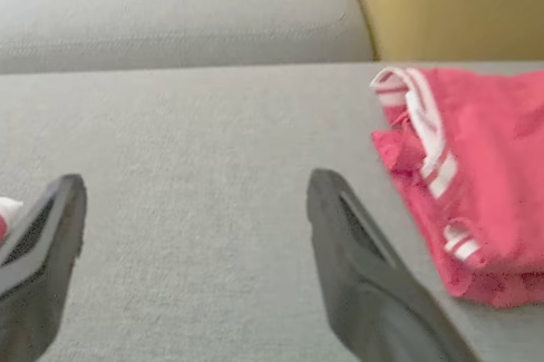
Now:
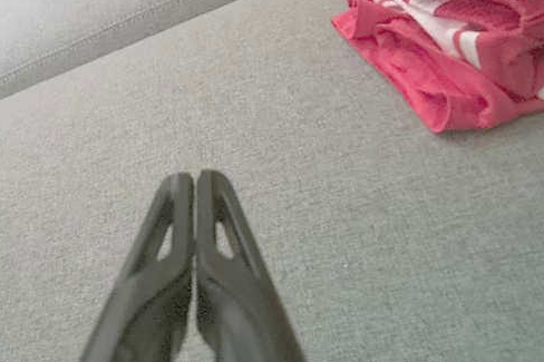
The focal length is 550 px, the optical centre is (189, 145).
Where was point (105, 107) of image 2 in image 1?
[128, 134]
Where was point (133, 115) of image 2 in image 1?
[156, 154]
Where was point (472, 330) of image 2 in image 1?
out of view
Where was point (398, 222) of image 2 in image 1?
out of view
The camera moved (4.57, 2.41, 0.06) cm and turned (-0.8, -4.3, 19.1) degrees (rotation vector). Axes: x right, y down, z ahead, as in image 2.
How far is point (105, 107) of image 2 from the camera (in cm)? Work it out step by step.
In image 1: (128, 134)
Lens distortion: small
Without the rotation = (128, 134) rotated by (0.8, 4.3, -19.1) degrees = (167, 140)
Shift in x = 167 - 105 = 62 px
Pixels from centre = 167 - 189 = -22 px
Depth = (focal length * move right - pixels from centre * move ahead) / shift = (550 * 4.57 - (-22) * 0.06) / 62 = (2513.5 - (-1.32)) / 62 = 2514.82 / 62 = 40.6 cm
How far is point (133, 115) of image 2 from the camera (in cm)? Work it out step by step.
In image 1: (156, 154)
Lens distortion: small
Without the rotation = (156, 154) rotated by (0.8, 4.3, -19.1) degrees = (200, 150)
Shift in x = 200 - 133 = 67 px
Pixels from centre = 200 - 189 = 11 px
Depth = (focal length * move right - pixels from centre * move ahead) / shift = (550 * 4.57 - 11 * 0.06) / 67 = (2513.5 - 0.66) / 67 = 2512.84 / 67 = 37.5 cm
